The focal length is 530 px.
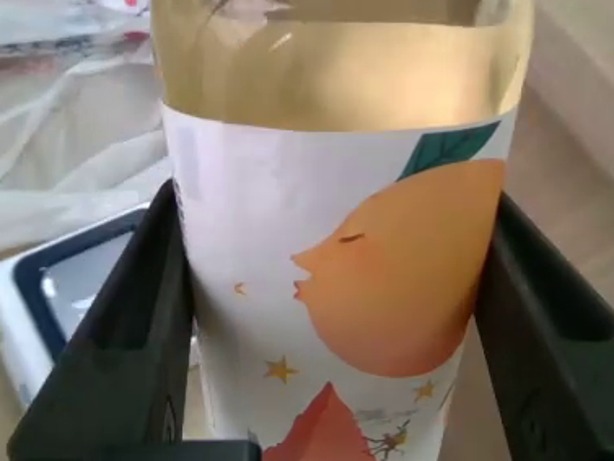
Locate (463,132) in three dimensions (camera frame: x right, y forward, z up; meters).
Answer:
(0.022, 0.076, 0.014)

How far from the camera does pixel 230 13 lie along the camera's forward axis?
0.071m

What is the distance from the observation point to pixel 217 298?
0.094 meters

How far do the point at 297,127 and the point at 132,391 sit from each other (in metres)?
0.042

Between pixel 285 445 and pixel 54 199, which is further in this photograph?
pixel 54 199

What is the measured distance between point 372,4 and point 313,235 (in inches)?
1.32

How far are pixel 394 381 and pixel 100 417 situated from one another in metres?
0.054

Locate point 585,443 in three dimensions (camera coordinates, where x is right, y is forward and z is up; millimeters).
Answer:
(35, 69, -27)

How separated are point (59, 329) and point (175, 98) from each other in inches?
9.20

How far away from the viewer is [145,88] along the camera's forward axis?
1.451 ft

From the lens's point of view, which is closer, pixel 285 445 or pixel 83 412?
pixel 83 412

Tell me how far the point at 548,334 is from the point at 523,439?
0.018m

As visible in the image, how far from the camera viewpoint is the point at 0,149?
36.5cm

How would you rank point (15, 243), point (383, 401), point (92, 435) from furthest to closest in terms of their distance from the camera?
point (15, 243) > point (383, 401) > point (92, 435)

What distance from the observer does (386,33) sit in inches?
2.72

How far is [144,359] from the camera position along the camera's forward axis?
0.076 meters

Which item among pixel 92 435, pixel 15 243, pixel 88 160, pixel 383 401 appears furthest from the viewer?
pixel 88 160

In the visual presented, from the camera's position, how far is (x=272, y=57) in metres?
0.070

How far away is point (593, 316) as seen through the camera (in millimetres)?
84

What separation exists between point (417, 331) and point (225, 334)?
35mm

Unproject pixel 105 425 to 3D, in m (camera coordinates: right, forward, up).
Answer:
(-0.026, 0.067, -0.025)

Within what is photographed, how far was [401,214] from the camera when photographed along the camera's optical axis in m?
0.079

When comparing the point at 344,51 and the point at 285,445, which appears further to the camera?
the point at 285,445
